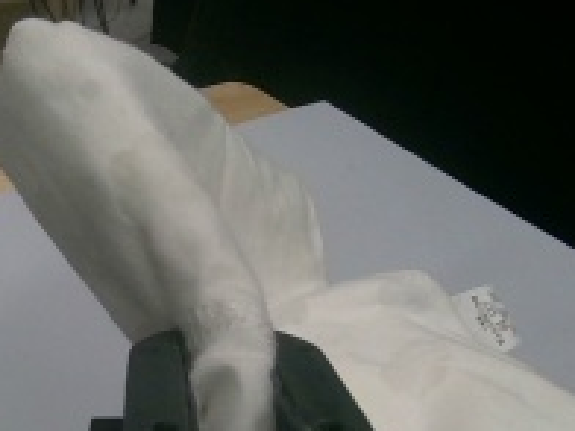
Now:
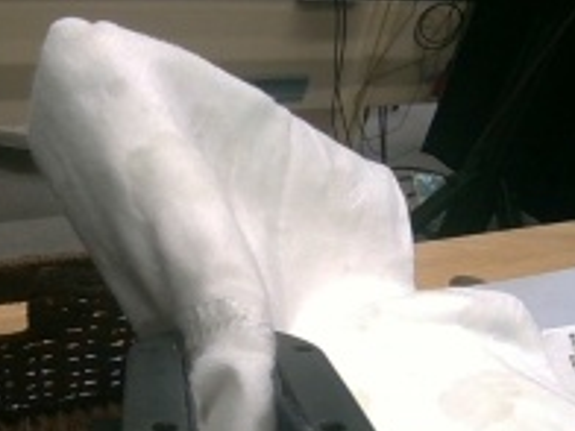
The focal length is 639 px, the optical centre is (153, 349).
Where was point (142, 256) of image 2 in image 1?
moved
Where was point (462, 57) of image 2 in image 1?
out of view
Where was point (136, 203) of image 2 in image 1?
moved
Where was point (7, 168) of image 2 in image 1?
out of view
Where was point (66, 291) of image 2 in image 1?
out of view
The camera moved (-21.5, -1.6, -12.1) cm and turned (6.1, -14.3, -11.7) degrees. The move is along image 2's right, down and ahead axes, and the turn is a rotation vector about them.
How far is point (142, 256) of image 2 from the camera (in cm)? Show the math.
Same point in image 1: it moved, so can't triangulate
Depth by eye ~ 11.4 cm
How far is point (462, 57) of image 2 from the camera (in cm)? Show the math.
Same point in image 1: out of view, so can't triangulate
Depth by eye ~ 167.5 cm
